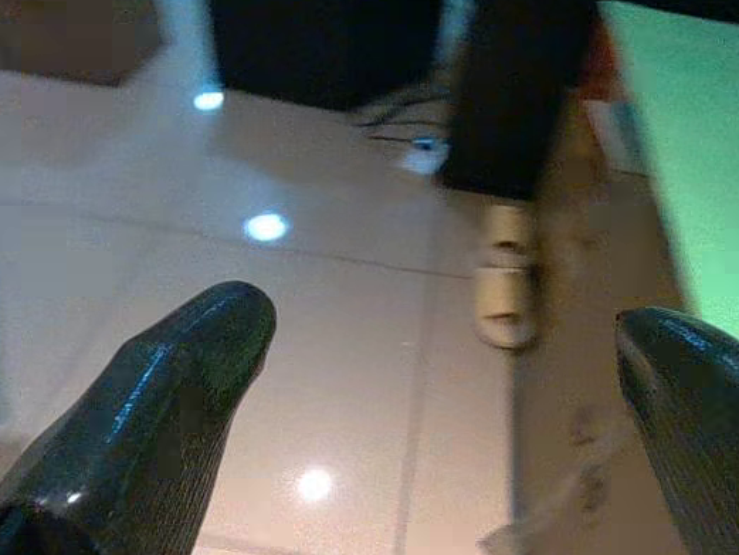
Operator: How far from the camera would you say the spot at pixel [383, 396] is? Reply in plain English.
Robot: The spot at pixel [383, 396] sits about 873 mm away.
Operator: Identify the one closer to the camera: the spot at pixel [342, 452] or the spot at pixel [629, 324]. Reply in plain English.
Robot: The spot at pixel [629, 324], it seems.
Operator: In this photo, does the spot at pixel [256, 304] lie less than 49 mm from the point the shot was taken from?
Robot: No
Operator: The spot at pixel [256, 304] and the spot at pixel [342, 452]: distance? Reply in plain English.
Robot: Around 761 mm, point to point.
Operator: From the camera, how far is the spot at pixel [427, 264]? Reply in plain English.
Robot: I'd say 1040 mm.
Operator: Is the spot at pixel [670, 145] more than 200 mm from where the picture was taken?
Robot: Yes
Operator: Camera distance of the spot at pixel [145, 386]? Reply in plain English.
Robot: I'd estimate 69 mm.
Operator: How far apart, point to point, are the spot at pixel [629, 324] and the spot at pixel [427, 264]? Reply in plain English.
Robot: It comes to 942 mm.
